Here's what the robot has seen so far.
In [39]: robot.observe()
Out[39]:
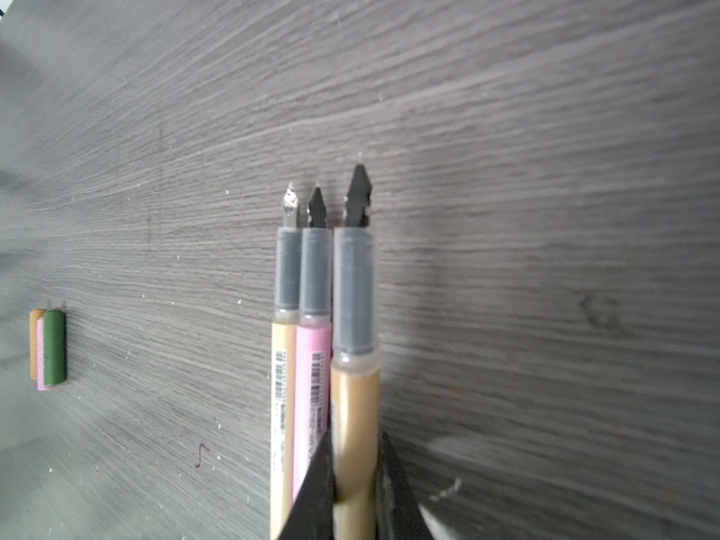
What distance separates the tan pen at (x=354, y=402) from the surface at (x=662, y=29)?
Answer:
0.100 meters
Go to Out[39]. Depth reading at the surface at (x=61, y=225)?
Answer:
0.251 meters
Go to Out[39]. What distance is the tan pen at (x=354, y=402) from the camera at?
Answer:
0.074 meters
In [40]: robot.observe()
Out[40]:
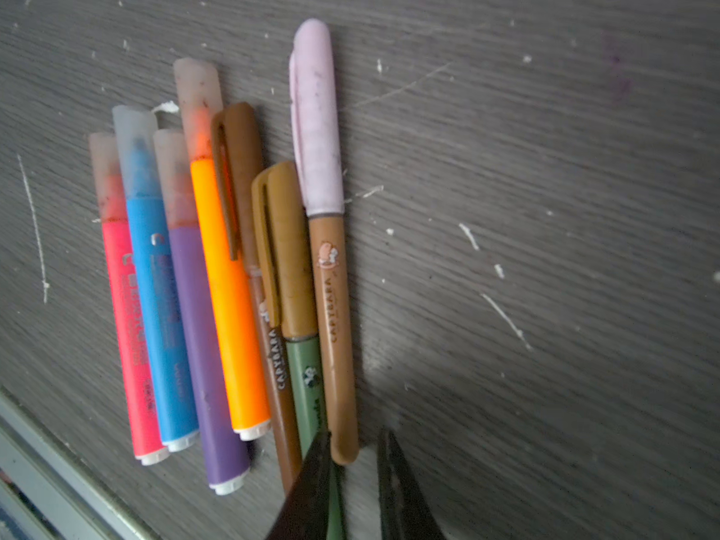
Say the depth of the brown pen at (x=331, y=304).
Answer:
0.101 meters
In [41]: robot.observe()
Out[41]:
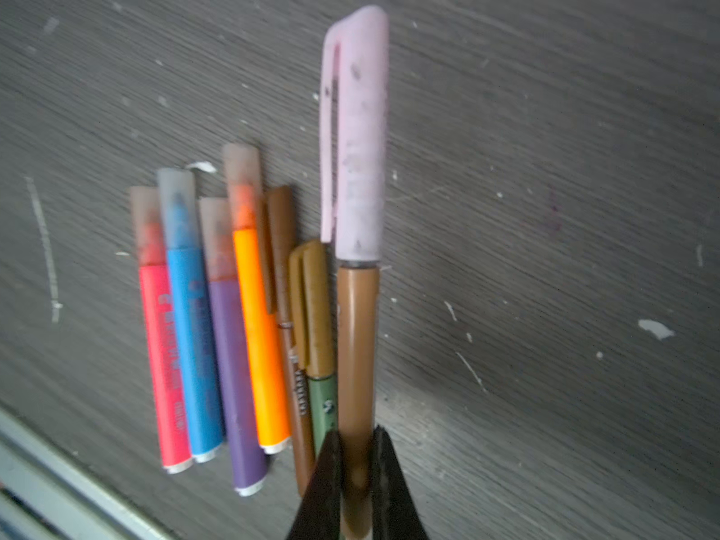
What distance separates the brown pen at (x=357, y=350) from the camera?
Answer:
0.080 meters
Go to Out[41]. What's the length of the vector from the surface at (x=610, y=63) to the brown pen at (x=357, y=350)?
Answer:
0.142 meters
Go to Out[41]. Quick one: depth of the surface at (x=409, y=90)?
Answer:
0.132 meters
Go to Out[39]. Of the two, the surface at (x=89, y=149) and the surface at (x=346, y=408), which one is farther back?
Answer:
The surface at (x=89, y=149)
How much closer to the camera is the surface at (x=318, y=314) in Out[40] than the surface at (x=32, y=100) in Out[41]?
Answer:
0.061 meters
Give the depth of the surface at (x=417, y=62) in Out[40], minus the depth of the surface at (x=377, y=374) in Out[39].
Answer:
0.023 meters
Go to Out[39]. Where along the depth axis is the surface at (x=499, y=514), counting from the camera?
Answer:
0.079 meters
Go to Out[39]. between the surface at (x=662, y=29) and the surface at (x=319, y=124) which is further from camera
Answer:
The surface at (x=319, y=124)
